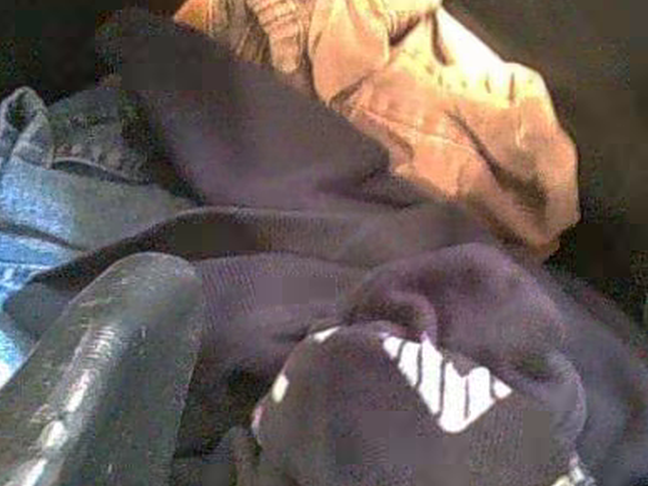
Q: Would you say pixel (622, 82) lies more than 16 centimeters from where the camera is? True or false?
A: true
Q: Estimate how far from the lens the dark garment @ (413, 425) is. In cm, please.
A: 12.3 centimeters
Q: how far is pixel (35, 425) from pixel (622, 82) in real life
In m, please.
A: 0.240 meters
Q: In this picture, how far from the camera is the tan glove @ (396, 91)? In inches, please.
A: 10.9 inches
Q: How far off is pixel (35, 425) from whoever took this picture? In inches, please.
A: 2.5 inches
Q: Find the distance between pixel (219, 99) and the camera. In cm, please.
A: 26.8 centimeters
